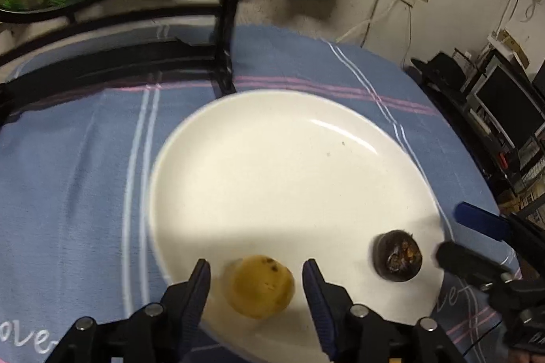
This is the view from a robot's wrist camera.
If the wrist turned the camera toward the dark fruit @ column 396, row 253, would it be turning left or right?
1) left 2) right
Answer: 2
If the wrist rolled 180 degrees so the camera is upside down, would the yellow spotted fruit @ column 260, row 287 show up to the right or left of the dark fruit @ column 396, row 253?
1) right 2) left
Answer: 1
